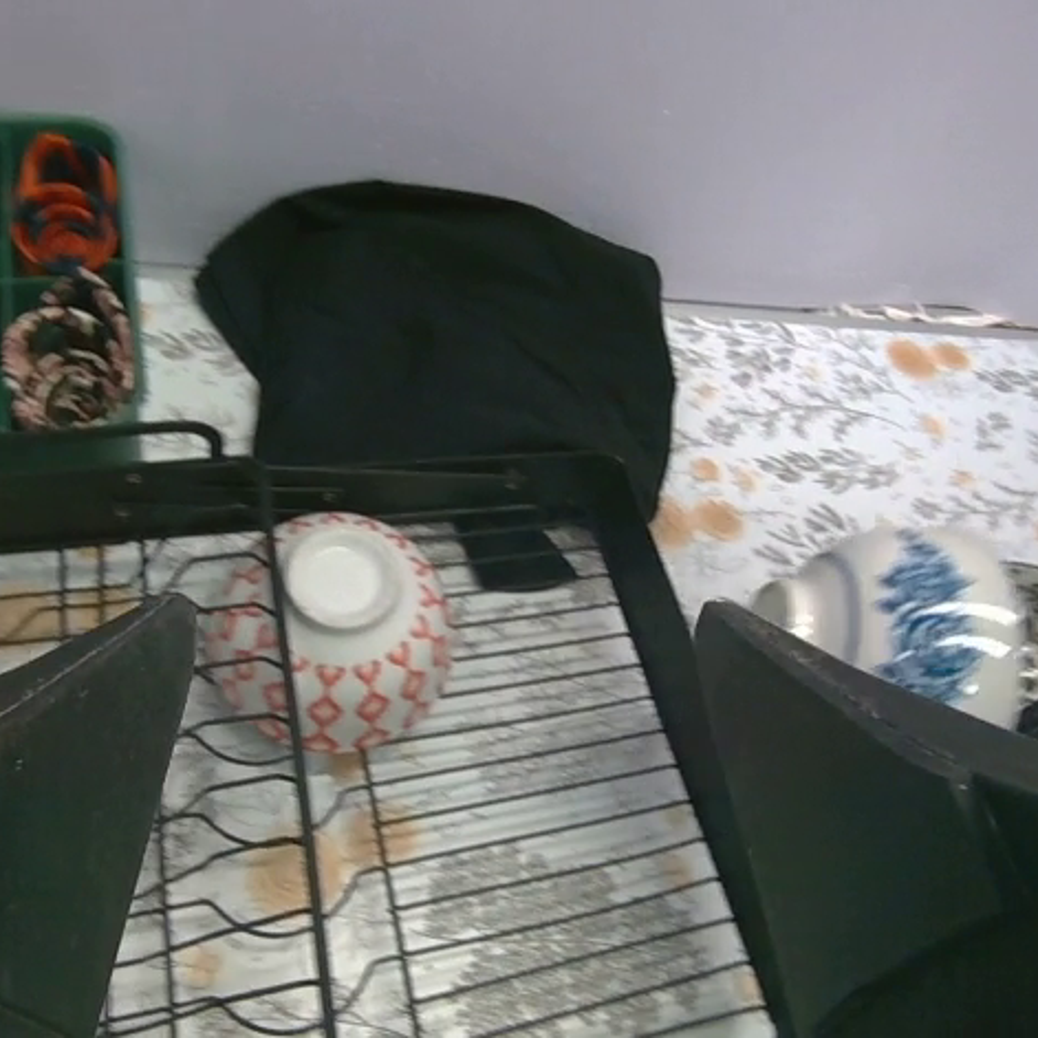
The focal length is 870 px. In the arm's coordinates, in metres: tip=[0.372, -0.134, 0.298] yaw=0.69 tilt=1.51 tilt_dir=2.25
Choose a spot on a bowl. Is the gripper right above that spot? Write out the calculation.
Bowl: at (369, 635)
Where the gripper would land: (315, 933)
Offset right in the picture ≈ 0.006 m
Offset up in the picture ≈ 0.101 m
Picture right, in the arm's axes = (cos(yaw), sin(yaw)) = (cos(0.69), sin(0.69)) = (0.771, 0.637)
Picture up, in the arm's axes = (-sin(yaw), cos(yaw)) = (-0.637, 0.771)
Move = offset right × picture right + offset up × picture up = 0.006 × (0.771, 0.637) + 0.101 × (-0.637, 0.771) = (-0.060, 0.082) m
Goal = tip + move = (0.372, -0.134) + (-0.060, 0.082) = (0.312, -0.052) m
Length of the move = √((-0.060)² + 0.082²) = 0.102 m
Lined up (within 0.02 m)? 0.102 ≥ 0.02, so no
